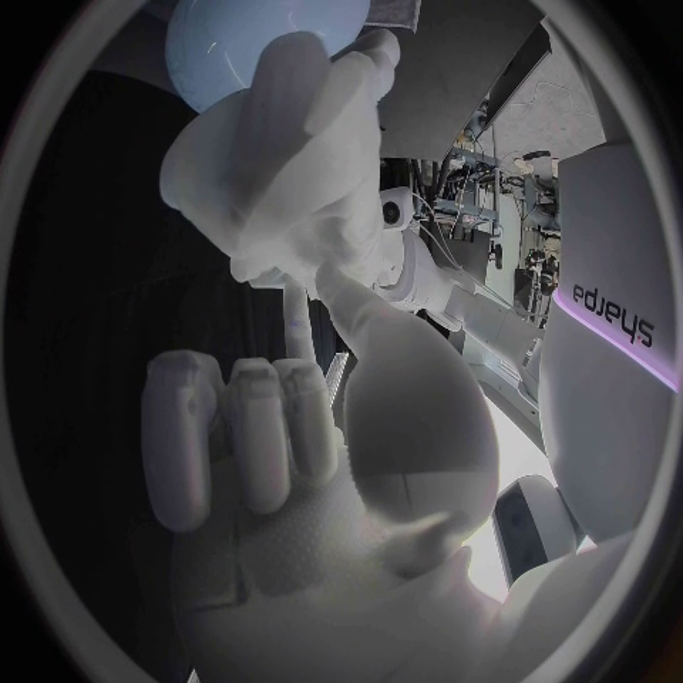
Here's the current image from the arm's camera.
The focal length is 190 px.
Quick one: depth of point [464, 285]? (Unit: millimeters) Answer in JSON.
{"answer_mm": 378}
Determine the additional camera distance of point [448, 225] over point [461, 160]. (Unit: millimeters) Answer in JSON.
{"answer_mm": 294}
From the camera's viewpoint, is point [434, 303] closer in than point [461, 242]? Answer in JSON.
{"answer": true}
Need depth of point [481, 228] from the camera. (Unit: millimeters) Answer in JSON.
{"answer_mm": 1134}
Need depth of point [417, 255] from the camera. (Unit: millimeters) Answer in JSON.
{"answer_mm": 285}
